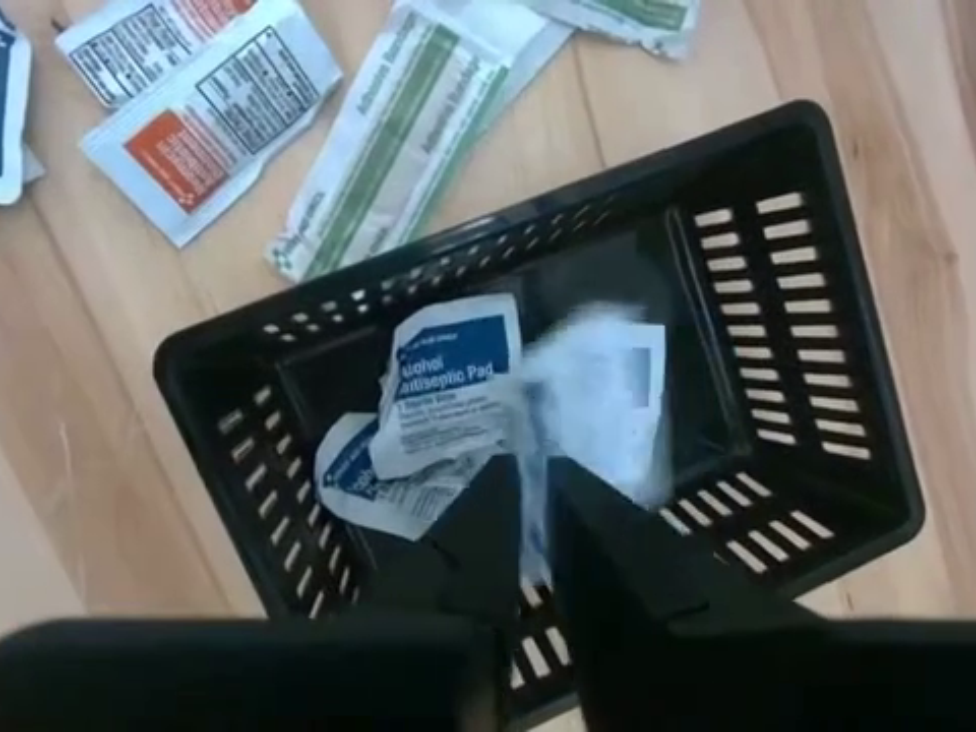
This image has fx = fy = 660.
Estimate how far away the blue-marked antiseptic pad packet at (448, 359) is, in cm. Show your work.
Physical span: about 4.2 cm
Opposite edges: (441, 458), (453, 302)
Span in the image = sqrt((453 - 441)^2 + (458 - 302)^2) = 156 px
Distance = focal length * physical span / span in the image = 660 * 4.2 / 156 = 17.8 cm
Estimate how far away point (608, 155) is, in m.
0.194
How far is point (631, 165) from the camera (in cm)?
14.0
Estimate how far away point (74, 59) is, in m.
0.164
